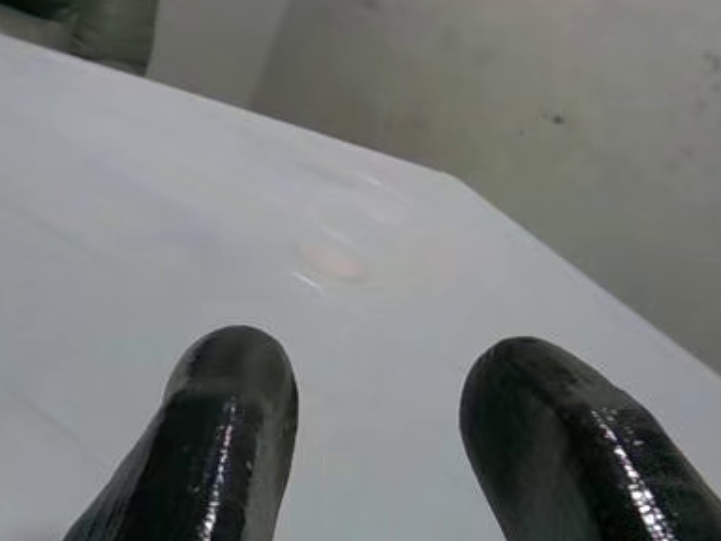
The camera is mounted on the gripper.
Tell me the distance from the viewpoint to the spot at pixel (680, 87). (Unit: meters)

0.999 meters.

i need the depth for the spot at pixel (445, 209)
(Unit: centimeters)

79.0 centimeters.

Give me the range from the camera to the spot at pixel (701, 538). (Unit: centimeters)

6.3 centimeters.

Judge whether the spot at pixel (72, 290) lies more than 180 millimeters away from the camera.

Yes.

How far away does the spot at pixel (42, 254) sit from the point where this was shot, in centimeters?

33.0 centimeters.

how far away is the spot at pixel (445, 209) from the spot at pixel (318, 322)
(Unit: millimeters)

425 millimeters.

